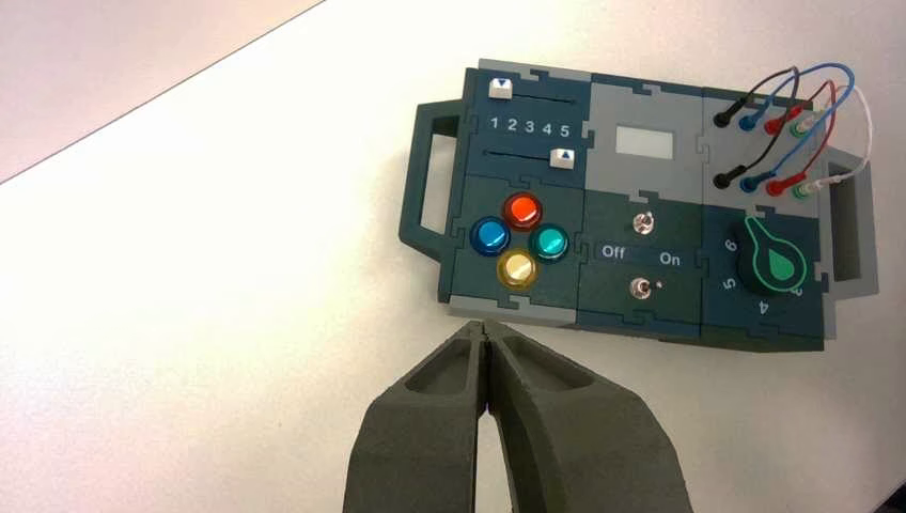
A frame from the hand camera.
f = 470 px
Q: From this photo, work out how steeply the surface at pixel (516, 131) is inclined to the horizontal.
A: 0°
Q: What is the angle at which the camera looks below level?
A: 79°
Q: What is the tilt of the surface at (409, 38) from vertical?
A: 90°
